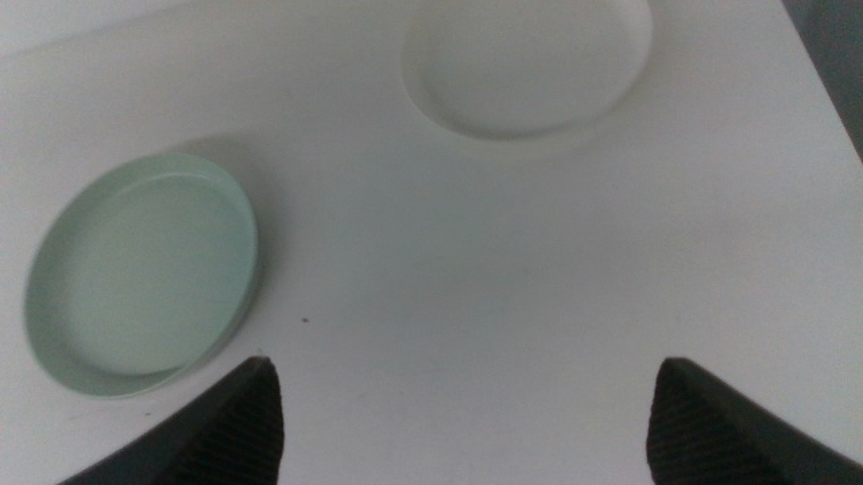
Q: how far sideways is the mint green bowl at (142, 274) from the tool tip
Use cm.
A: left: 22.9 cm
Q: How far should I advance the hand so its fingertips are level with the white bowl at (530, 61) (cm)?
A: 38.2 cm
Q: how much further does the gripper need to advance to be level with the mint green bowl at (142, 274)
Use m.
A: 0.329 m
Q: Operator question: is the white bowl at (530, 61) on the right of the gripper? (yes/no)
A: yes
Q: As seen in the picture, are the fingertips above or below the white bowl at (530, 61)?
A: below
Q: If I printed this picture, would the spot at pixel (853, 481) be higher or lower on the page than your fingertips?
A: lower
